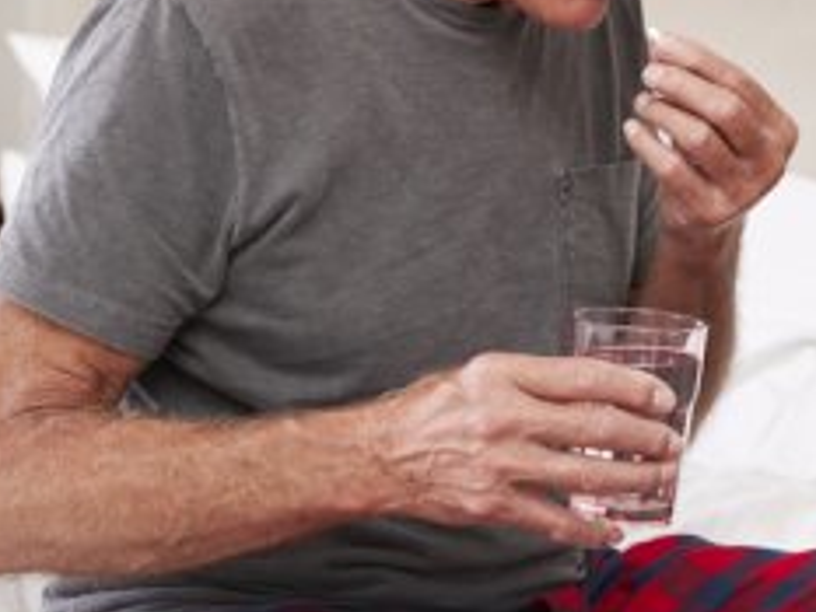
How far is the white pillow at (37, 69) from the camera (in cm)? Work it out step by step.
Endpoints: (43, 33), (43, 100)
True size ≈ 11.0 cm
Size in pixels = 100 − 33 = 67 px
Focal length ≈ 1980 px
Depth = focal length × true size / size in pixels = 1980 × 11.0 / 67 = 325.1 cm
